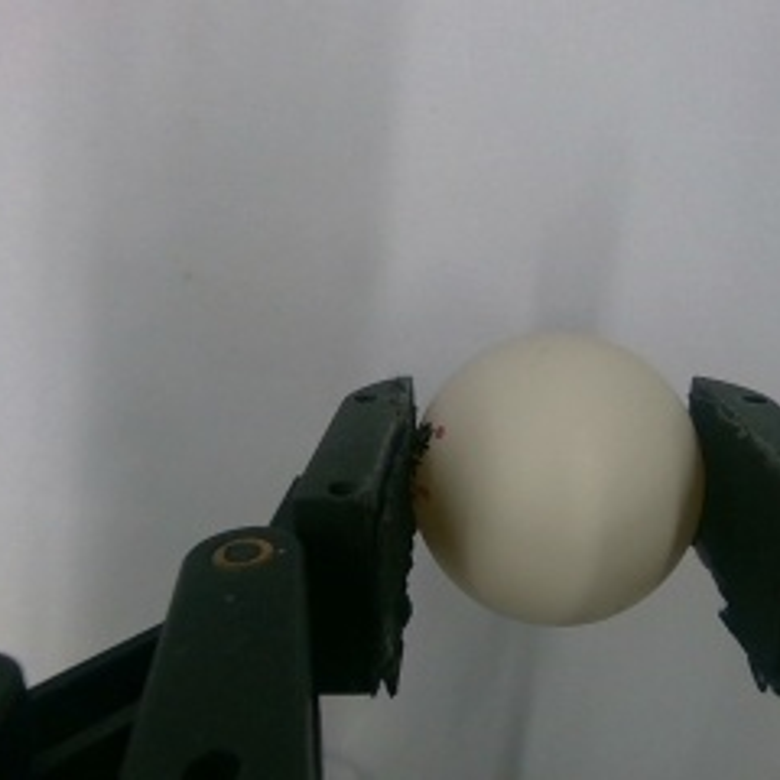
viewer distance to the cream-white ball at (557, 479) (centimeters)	7
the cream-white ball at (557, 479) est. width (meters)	0.03
